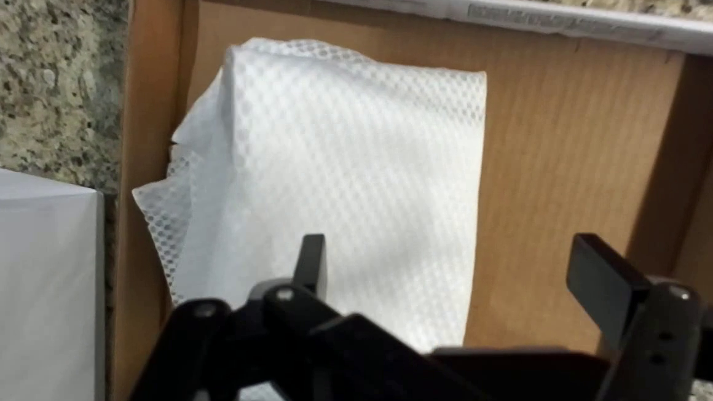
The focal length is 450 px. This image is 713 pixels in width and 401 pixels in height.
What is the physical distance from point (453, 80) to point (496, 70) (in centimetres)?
3.4

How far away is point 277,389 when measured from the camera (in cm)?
11.5

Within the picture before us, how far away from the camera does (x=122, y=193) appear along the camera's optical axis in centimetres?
27.6

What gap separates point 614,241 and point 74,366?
391mm

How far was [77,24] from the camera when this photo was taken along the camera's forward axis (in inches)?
11.91

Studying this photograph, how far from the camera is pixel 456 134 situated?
24.0 centimetres

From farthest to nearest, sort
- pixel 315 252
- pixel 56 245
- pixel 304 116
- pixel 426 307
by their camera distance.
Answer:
pixel 56 245, pixel 426 307, pixel 304 116, pixel 315 252

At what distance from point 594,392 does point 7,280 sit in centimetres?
36.1

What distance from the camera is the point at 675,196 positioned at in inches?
9.83

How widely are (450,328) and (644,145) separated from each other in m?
0.149

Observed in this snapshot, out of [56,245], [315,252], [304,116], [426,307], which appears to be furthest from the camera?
[56,245]

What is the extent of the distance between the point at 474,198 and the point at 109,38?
254 millimetres

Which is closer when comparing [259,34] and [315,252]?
[315,252]

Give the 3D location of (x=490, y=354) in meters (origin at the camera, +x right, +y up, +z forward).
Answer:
(0.029, -0.033, 0.096)

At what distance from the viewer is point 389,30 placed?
0.869 ft

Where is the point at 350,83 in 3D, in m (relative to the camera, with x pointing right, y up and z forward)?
(-0.003, 0.058, 0.223)

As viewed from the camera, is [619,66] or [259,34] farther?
[259,34]

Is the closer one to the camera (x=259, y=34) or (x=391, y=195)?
(x=391, y=195)

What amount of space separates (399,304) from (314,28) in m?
0.170

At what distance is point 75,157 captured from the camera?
324 mm

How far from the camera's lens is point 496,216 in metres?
0.274

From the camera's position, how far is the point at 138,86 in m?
0.265

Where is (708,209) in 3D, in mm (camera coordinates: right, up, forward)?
(196, -5, 247)
